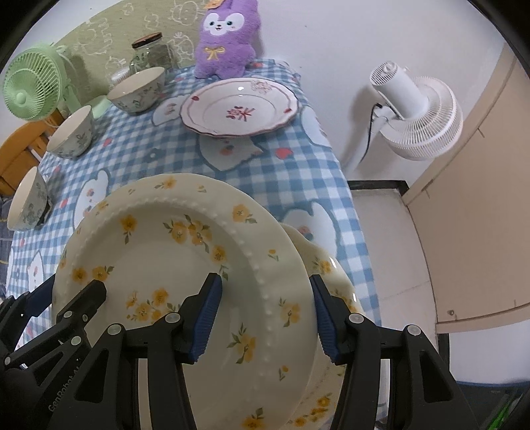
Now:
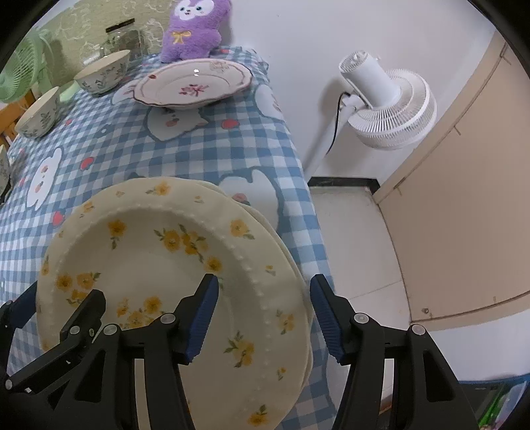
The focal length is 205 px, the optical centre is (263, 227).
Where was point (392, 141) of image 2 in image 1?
[423, 152]
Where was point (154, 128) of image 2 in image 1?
[209, 156]
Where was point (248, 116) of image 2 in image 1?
[299, 144]
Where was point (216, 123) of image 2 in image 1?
[271, 152]
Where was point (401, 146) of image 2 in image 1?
[431, 156]
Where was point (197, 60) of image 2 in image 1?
[237, 79]
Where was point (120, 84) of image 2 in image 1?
[157, 102]
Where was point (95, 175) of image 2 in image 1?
hidden
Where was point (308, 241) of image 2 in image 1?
[360, 266]
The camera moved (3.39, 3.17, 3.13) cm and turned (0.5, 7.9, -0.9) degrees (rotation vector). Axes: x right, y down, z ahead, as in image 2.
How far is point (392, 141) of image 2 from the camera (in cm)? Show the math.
In image 1: (423, 152)
Lens distortion: too large to triangulate
Estimated depth ≈ 39.1 cm
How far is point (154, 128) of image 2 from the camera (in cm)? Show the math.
In image 1: (209, 156)
Lens distortion: too large to triangulate
Estimated depth ≈ 20.8 cm
